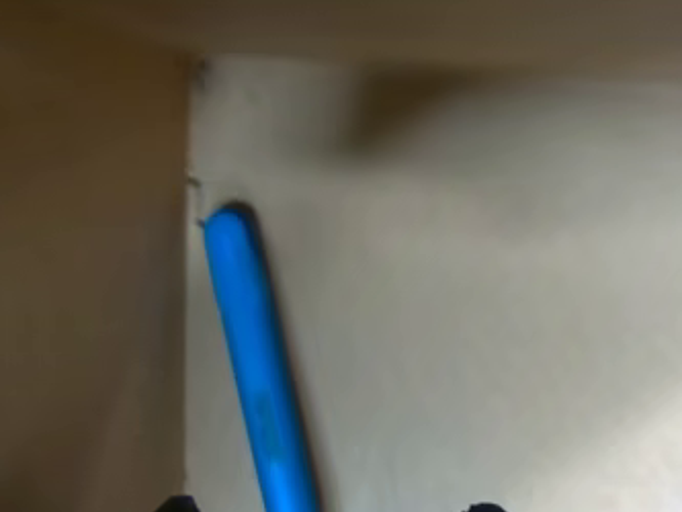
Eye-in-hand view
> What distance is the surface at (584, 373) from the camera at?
0.147m
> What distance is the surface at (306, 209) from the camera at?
0.144m
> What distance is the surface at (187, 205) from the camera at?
0.144m
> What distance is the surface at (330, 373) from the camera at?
0.151m
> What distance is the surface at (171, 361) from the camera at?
0.138m
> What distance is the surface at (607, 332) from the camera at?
0.144m
